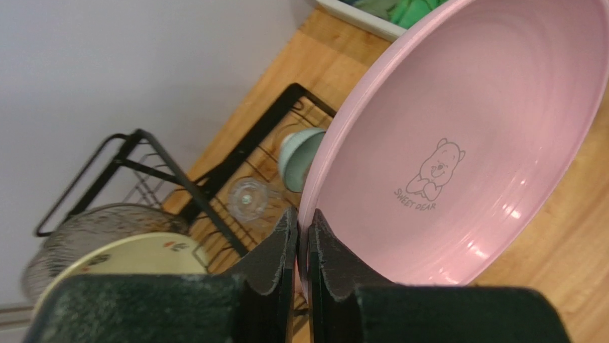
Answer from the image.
Estimate the true distance between the large pink plate @ (469, 143) and pixel (245, 16). Report lengths in inches. Just the number.
=> 20
Give me the depth of the cream plate @ (122, 256). Report lengths in inches. Just the number.
=> 12
How far is pixel (575, 300) located from the cream plate @ (122, 256)? Report lengths in inches. Just the number.
=> 21
Please determine how far apart pixel (372, 228) and pixel (484, 91) are. Report lengths in inches. Just the number.
=> 4
Which is closer to the camera if you compare pixel (575, 300) and the large pink plate @ (469, 143)?
=> large pink plate @ (469, 143)
